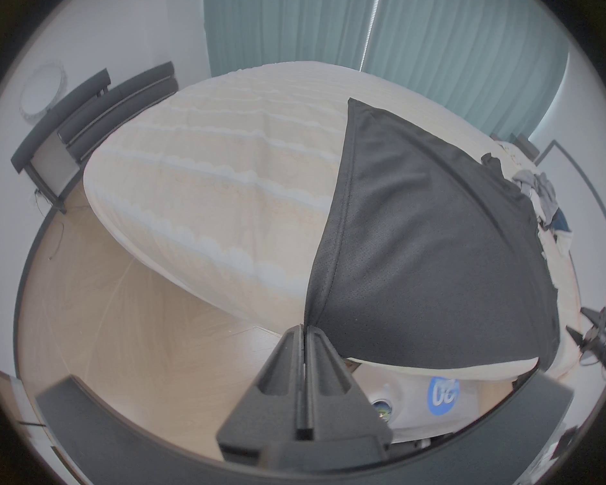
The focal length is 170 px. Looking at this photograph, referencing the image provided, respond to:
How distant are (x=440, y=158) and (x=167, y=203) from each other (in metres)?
0.367

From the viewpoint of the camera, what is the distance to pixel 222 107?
24.1cm

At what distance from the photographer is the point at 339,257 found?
0.121 meters

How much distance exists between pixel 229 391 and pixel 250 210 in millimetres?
542

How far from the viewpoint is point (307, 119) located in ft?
0.748

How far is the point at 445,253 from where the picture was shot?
12.9 cm

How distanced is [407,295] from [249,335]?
0.473 metres

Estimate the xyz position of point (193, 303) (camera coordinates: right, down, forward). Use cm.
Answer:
(-35.7, 19.9, 46.7)

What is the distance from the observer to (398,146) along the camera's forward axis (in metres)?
0.200

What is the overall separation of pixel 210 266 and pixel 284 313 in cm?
7.0

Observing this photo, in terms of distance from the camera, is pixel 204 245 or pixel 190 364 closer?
pixel 204 245

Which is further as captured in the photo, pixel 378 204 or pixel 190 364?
pixel 190 364

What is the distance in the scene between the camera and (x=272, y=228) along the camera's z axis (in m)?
0.131

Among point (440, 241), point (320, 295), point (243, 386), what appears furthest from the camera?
point (243, 386)

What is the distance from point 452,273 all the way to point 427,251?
0.035 metres

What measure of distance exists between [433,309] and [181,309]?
0.635 metres

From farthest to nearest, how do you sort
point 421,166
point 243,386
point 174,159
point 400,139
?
point 243,386 > point 400,139 > point 421,166 > point 174,159

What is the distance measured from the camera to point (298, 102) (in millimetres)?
265

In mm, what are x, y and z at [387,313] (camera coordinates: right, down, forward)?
(63, 52, 110)

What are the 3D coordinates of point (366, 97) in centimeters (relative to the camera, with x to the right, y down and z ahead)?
(17.3, -39.8, 35.3)

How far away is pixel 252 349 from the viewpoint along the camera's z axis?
428 millimetres

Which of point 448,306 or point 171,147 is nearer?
point 448,306

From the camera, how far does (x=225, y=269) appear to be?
0.122 metres
